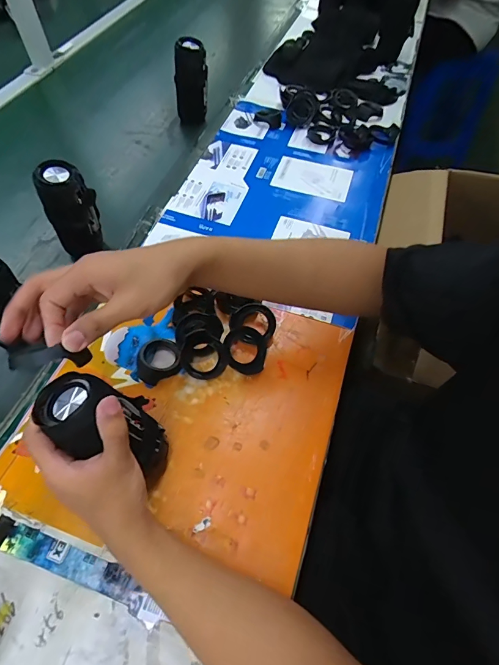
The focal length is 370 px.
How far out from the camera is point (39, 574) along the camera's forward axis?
0.389m

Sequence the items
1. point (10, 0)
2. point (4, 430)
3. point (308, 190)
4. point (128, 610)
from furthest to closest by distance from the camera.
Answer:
1. point (10, 0)
2. point (308, 190)
3. point (4, 430)
4. point (128, 610)

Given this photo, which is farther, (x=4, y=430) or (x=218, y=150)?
(x=218, y=150)

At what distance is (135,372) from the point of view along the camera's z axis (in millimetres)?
510

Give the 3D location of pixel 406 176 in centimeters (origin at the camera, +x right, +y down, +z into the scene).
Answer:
(37.9, -37.6, 89.9)

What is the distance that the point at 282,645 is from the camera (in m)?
0.318

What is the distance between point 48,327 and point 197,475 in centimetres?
23.9

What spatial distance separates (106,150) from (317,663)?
129.4 cm

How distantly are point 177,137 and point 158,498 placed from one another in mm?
771

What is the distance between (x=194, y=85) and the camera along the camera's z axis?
796 mm

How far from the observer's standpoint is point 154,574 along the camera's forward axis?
331 millimetres

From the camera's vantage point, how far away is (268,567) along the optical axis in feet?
1.294

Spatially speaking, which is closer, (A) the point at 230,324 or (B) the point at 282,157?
(A) the point at 230,324

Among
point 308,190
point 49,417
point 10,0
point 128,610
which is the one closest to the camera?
point 49,417

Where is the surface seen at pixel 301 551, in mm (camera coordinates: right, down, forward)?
(56, 238, 405)

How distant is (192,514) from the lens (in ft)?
1.381

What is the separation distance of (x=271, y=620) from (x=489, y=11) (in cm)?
224.3

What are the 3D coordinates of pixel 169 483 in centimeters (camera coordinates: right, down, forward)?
(-9.4, 17.7, 43.7)

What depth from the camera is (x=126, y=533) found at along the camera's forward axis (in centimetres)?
33.3

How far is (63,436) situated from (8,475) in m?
0.173

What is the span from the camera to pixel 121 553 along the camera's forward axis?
1.103ft

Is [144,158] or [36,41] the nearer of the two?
[144,158]

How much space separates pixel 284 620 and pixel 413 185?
93.9cm
